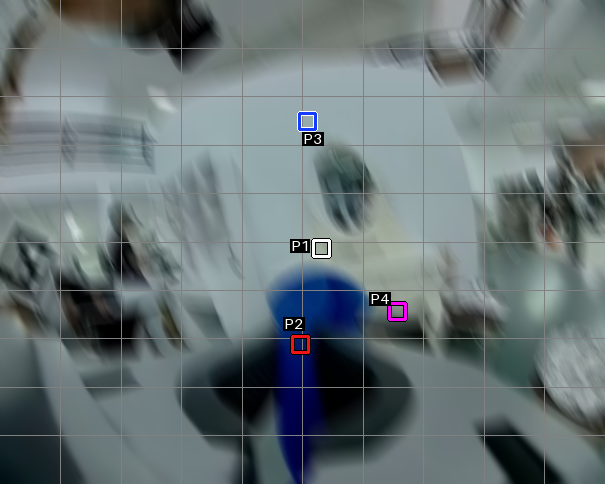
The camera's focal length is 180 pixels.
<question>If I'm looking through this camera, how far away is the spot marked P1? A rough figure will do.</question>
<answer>125 cm</answer>
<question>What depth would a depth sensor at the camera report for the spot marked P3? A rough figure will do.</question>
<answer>122 cm</answer>
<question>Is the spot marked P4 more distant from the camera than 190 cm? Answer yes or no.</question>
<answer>no</answer>
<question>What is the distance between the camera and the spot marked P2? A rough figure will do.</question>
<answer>10 cm</answer>
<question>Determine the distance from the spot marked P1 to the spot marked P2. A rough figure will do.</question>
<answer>116 cm</answer>
